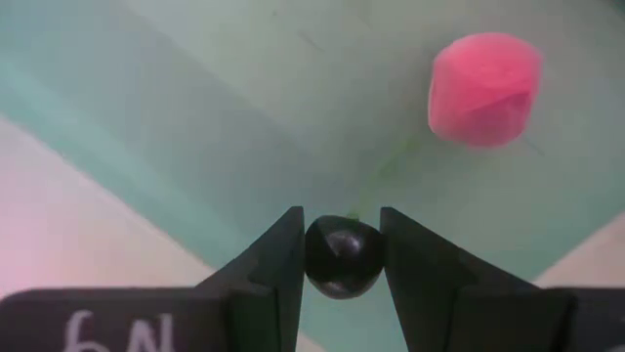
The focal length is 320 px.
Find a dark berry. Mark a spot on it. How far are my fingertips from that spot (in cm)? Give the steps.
Where the fingertips would meet: pixel (344, 230), depth ≈ 10.9 cm
Dark berry: pixel (341, 255), depth ≈ 9.2 cm
Forward = object depth - fingertip depth = 9.2 - 10.9 = -1.7 cm
Right of the fingertips ≈ -0.3 cm
Down from the fingertips ≈ 0.4 cm
Total distance = √(forward² + right² + down²) = √((-1.7)² + (-0.3)² + 0.4²) = 1.8 cm
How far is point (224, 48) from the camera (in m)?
0.116
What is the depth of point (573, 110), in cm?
10.7
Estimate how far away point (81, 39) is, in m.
0.122
